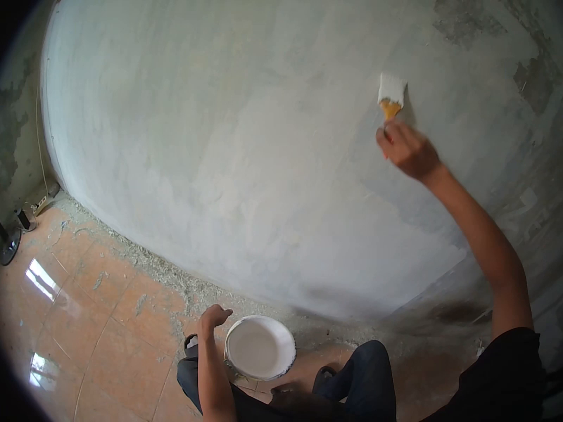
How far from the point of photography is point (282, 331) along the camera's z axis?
83.3 cm

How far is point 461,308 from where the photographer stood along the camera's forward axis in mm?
822

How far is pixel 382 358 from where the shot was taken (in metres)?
0.529

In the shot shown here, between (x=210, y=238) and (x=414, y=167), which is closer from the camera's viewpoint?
(x=414, y=167)

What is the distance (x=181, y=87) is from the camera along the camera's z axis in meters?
0.447

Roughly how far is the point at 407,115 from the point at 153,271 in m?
1.275

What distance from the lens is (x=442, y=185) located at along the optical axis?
0.280m

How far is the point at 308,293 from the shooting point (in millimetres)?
916

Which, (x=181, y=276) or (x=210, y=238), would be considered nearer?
(x=210, y=238)

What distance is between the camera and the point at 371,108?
1.271 ft

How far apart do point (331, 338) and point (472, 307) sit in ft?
2.943

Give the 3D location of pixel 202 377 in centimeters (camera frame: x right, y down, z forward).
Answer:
(-18.7, 36.4, 34.9)

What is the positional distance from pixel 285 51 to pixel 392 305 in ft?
3.468

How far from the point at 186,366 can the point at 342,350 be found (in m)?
0.887

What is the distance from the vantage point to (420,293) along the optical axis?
2.461 ft

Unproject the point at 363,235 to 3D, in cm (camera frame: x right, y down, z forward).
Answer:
(24.4, 7.3, 61.2)

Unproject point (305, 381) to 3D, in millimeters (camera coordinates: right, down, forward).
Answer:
(88, 833, 810)

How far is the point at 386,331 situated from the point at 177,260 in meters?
1.277

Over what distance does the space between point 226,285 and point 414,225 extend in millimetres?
898

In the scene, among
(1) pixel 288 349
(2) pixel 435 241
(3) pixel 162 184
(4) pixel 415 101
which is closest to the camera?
(4) pixel 415 101

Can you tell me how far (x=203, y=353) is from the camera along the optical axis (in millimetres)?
398

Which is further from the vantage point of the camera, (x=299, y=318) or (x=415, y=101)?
(x=299, y=318)

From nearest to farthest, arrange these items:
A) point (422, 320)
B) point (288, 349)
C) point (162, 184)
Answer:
point (162, 184)
point (288, 349)
point (422, 320)
